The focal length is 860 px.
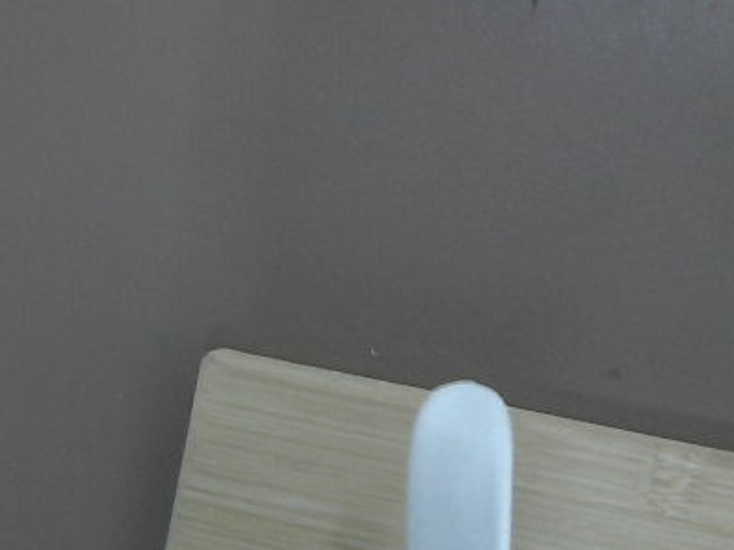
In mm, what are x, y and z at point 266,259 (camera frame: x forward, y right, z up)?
(278, -32, 5)

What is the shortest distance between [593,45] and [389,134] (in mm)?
70

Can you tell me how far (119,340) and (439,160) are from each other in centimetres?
12.0

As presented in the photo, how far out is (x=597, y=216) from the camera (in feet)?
0.872

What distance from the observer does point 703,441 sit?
0.862 feet

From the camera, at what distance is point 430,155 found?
272 mm

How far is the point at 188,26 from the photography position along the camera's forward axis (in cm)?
28.0

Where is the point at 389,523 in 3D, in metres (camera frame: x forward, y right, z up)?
(0.253, 0.006, -0.071)

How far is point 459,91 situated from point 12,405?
0.180m

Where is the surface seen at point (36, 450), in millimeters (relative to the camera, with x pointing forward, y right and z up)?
(289, -109, -58)

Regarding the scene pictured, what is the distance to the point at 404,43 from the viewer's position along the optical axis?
27.2 cm

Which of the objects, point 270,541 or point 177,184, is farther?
point 177,184

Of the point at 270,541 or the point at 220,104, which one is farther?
the point at 220,104

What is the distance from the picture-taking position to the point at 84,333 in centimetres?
28.6

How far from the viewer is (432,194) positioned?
27.2 centimetres

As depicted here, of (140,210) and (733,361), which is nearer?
(733,361)

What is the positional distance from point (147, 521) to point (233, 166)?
118 mm

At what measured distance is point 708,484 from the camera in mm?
247

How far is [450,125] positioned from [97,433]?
0.152 meters

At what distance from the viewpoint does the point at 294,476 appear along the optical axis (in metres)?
0.257

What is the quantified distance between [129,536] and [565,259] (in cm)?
16.6
